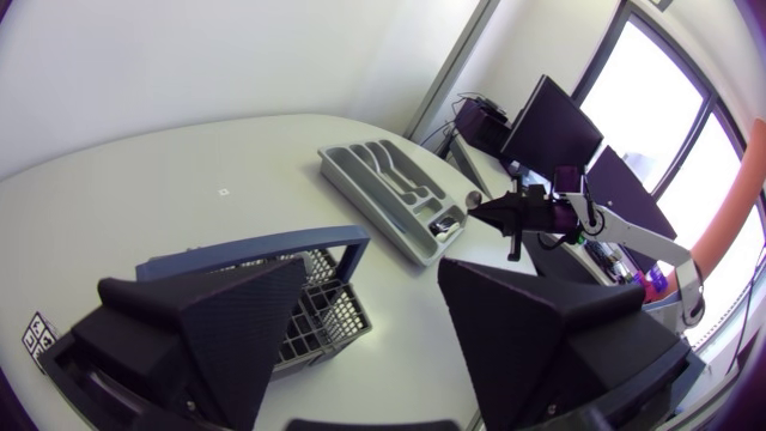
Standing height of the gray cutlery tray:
57 mm
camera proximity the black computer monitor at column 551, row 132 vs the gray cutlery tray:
The gray cutlery tray
